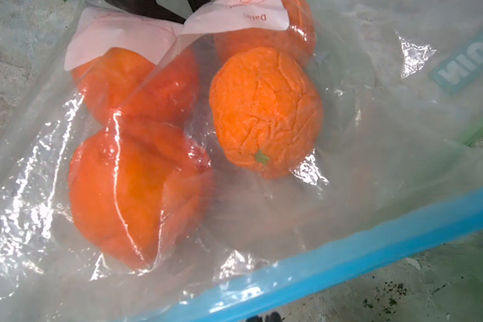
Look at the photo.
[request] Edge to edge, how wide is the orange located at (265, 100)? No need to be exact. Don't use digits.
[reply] fifty-nine millimetres
